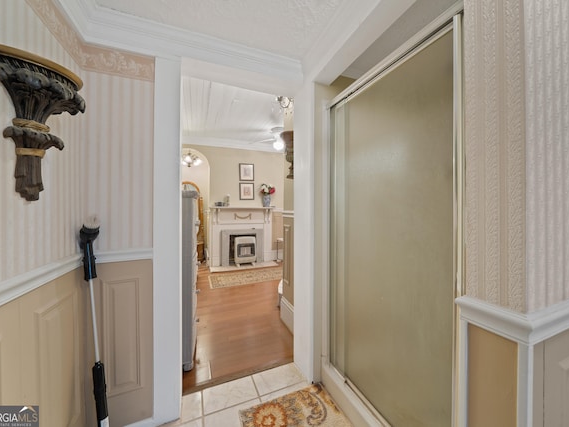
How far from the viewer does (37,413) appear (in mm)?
941

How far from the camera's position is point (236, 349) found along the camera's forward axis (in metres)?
2.17

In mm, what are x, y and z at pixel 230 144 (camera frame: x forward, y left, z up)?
(5105, 1150, 1491)

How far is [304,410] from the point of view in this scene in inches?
58.6

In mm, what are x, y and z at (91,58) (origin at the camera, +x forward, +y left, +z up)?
(1346, 1064, 859)

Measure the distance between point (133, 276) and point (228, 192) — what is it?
3946 mm

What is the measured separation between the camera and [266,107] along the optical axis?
3.28m

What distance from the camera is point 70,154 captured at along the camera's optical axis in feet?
3.99

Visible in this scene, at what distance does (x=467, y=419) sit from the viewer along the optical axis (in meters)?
0.68

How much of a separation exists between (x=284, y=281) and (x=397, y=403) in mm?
1814

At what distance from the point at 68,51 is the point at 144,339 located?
1.58 metres

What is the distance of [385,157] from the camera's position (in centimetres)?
119

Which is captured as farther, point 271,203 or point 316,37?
point 271,203

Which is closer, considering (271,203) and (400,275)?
(400,275)

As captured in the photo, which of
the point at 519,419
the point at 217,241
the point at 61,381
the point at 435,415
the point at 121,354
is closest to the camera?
the point at 519,419

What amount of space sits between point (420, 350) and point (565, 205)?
775mm

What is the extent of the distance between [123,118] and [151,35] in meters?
0.53

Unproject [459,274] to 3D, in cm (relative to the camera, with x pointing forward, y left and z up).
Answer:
(82, -64, -22)

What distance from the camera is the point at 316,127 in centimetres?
172

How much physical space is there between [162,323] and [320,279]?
1069 mm

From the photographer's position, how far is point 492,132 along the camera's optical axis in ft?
2.01

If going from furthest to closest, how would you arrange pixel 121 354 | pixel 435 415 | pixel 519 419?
pixel 121 354, pixel 435 415, pixel 519 419
